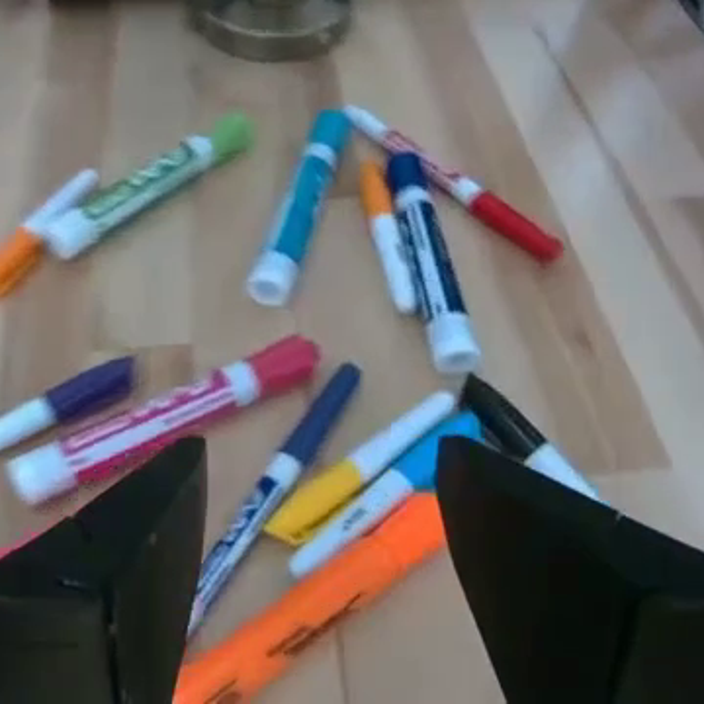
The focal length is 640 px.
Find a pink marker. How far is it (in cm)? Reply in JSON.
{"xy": [116, 442], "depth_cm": 22.9}
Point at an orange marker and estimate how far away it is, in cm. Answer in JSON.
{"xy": [233, 671], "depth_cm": 18.6}
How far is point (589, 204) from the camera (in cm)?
30.8
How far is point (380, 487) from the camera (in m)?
0.219
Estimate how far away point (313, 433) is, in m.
0.235
